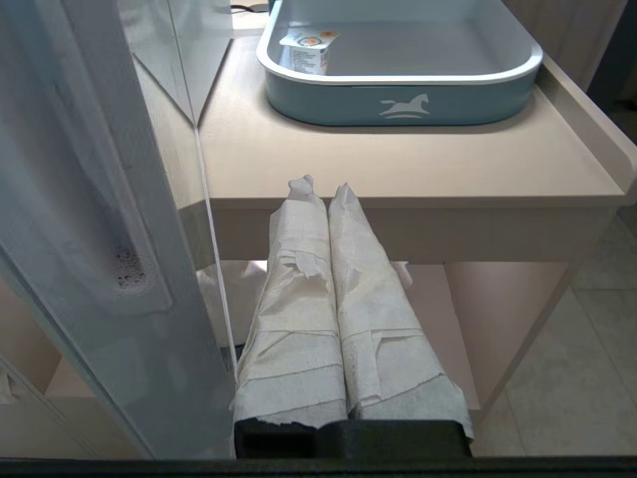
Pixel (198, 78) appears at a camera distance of 52.0 cm.
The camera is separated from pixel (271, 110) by 55.2 cm.
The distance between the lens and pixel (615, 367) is 131.9 cm.
